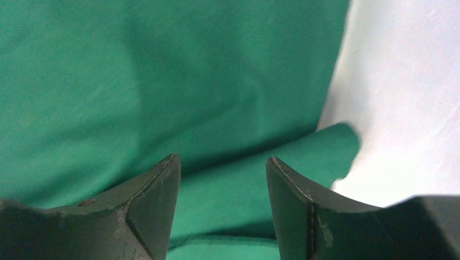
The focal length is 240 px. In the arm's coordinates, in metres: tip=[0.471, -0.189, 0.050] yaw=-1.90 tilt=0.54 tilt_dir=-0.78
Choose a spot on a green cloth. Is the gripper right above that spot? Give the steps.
Green cloth: pixel (142, 79)
Where the gripper would land: (212, 140)
Gap right in the picture ≈ -0.044 m
Gap up in the picture ≈ 0.047 m
Picture right, in the arm's axes = (cos(yaw), sin(yaw)) = (cos(-1.90), sin(-1.90)) = (-0.323, -0.946)
Picture up, in the arm's axes = (-sin(yaw), cos(yaw)) = (0.946, -0.323)
Move = gap right · picture right + gap up · picture up = -0.044 · (-0.323, -0.946) + 0.047 · (0.946, -0.323) = (0.059, 0.026) m
Target = tip + move = (0.471, -0.189) + (0.059, 0.026) = (0.530, -0.163) m
Length of the move = √(0.059² + 0.026²) = 0.064 m
Lined up (within 0.02 m)? 0.064 ≥ 0.02, so no
